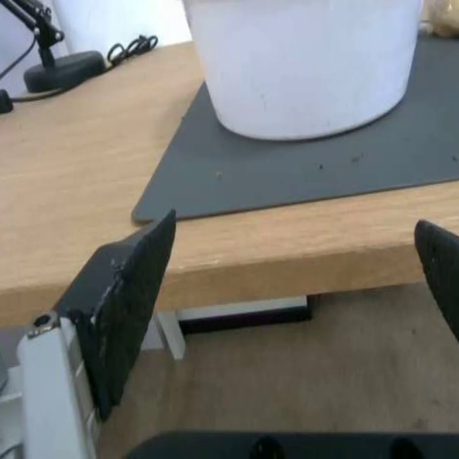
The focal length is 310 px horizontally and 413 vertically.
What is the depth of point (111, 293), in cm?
8.2
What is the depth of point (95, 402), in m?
0.078
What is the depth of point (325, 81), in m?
0.215
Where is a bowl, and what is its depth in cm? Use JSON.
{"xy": [303, 64], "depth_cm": 20.8}
